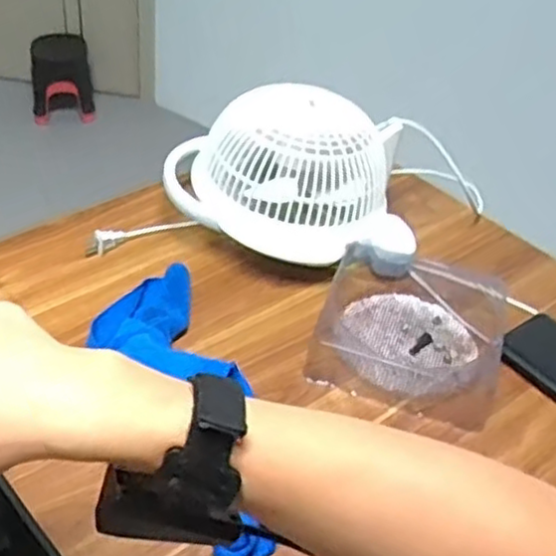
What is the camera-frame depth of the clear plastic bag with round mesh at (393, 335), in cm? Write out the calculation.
Edge pixels: (321, 308), (500, 360)
Actual size across the view ≈ 18.5 cm
Size in pixels = √((500 - 321)² + (360 - 308)²) = 186 px
Focal length ≈ 720 px
Depth = focal length × actual size / size in pixels = 720 × 18.5 / 186 = 71.6 cm
